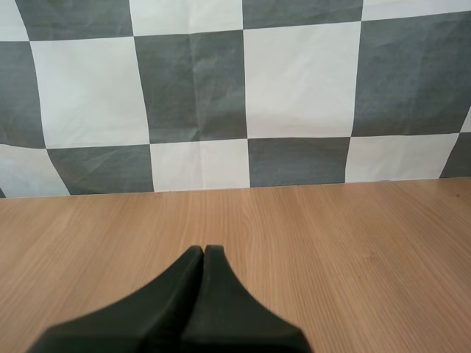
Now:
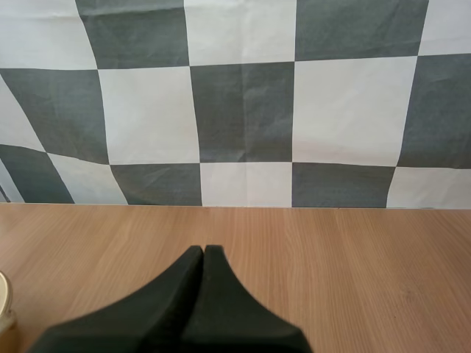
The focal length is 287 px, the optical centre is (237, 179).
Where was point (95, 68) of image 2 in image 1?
[26, 39]
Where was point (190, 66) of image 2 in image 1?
[135, 36]
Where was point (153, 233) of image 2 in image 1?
[96, 218]
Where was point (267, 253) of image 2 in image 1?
[224, 229]
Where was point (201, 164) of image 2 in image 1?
[151, 145]
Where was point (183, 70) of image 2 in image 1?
[127, 41]
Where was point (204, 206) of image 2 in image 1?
[156, 191]
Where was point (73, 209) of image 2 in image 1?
[2, 204]
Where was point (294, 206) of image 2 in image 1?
[252, 186]
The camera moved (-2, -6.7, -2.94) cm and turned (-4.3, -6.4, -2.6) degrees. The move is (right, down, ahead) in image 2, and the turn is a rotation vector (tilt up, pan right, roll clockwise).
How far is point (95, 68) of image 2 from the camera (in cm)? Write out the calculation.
Same point in image 1: (26, 39)
Lens distortion: small
Without the rotation = (26, 39) rotated by (4.3, 6.4, 2.6) degrees = (71, 14)
Parallax in y = 14 - 68 = -54 px
Pixels from centre = 14 - 179 = -165 px
Depth = (focal length * move down - pixels from centre * move ahead) / parallax = (287 * (-6.7) - (-165) * (-2.94)) / (-54) = (-1922.9 - 485.1) / (-54) = -2408 / (-54) = 44.6 cm
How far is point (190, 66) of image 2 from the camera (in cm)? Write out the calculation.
Same point in image 1: (135, 36)
Lens distortion: small
Without the rotation = (135, 36) rotated by (4.3, 6.4, 2.6) degrees = (174, 9)
Parallax in y = 9 - 66 = -57 px
Pixels from centre = 9 - 179 = -170 px
Depth = (focal length * move down - pixels from centre * move ahead) / parallax = (287 * (-6.7) - (-170) * (-2.94)) / (-57) = (-1922.9 - 499.8) / (-57) = -2422.7 / (-57) = 42.5 cm
